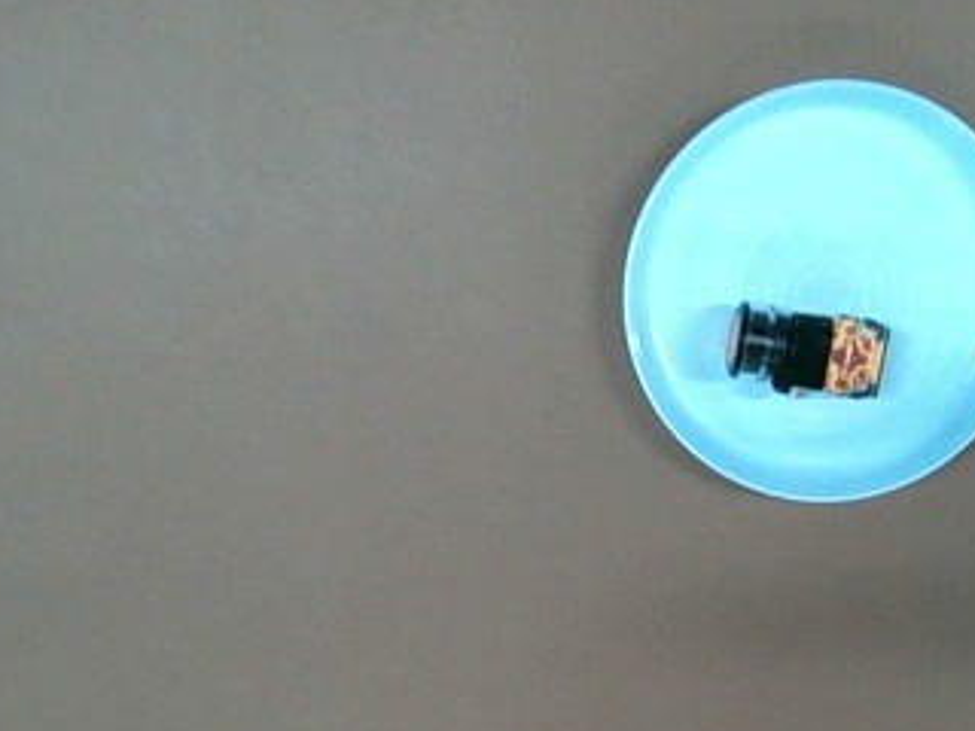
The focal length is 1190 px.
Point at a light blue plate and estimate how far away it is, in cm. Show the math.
Position in the image: (836, 193)
Edge pixels: (831, 80), (831, 501)
Apparent size = 501 - 80 = 421 px
Physical size ≈ 18.6 cm
Distance from the camera = focal length * physical size / apparent size = 1190 * 18.6 / 421 = 52.6 cm
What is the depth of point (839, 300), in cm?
54.4
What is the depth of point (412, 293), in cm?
54.9
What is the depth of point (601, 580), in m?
0.578
